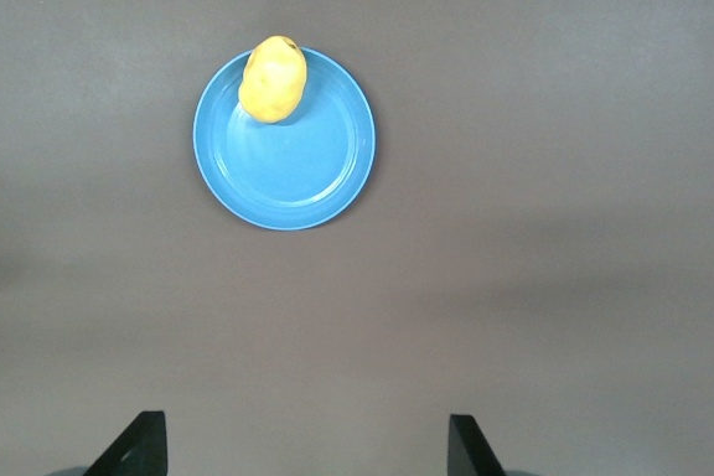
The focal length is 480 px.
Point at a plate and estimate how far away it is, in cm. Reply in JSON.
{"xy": [289, 174], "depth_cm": 54.9}
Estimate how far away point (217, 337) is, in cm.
60.8
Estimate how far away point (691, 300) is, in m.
0.591
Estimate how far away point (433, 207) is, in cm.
56.4
